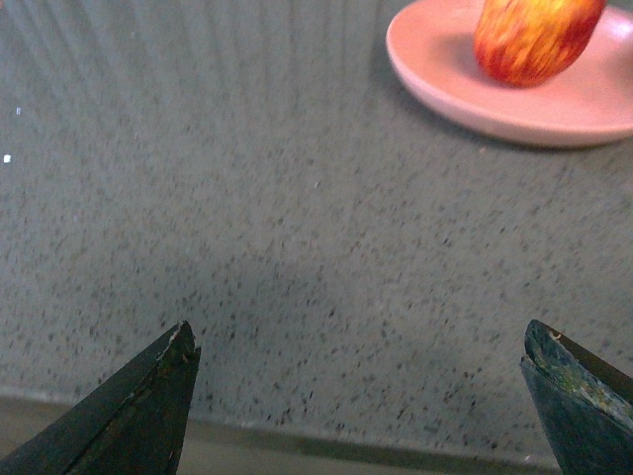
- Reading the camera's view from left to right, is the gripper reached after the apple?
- no
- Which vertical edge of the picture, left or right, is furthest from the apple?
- left
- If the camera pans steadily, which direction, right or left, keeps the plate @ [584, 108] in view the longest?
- right
